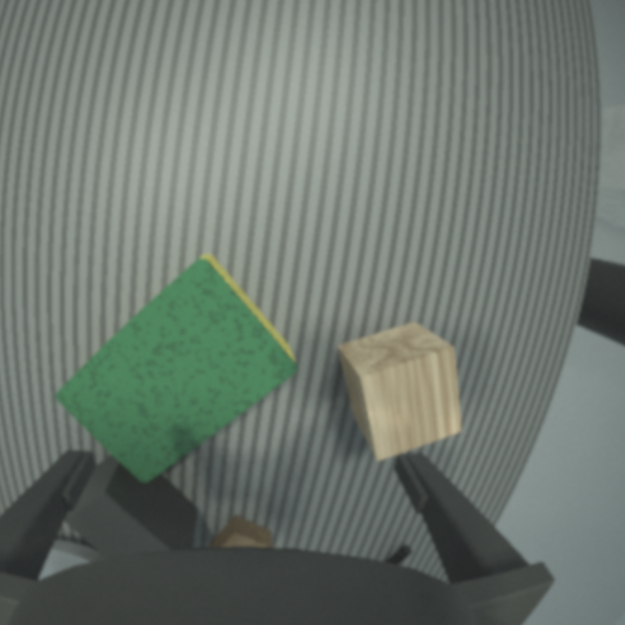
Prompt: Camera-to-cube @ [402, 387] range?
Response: around 179 mm

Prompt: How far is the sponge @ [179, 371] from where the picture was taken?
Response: around 176 mm

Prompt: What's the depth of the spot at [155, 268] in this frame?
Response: around 194 mm

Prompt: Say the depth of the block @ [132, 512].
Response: around 169 mm

